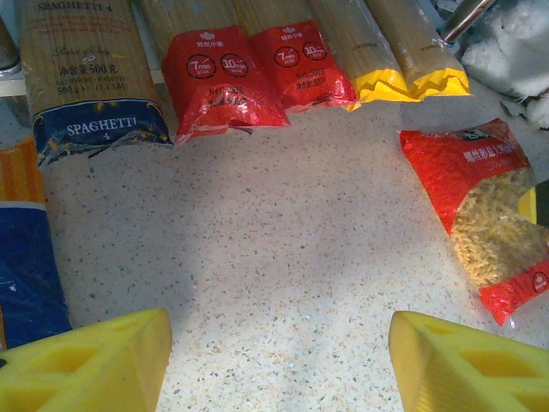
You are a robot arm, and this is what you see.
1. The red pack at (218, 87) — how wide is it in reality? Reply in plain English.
6.8 centimetres
